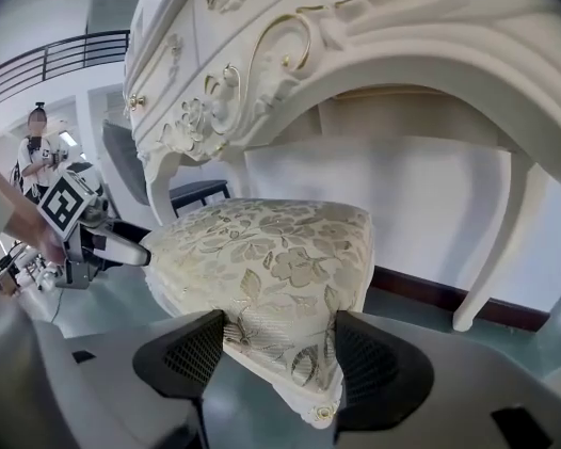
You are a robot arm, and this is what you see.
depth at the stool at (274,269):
103 mm
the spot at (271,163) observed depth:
642 mm
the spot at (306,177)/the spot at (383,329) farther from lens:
the spot at (306,177)
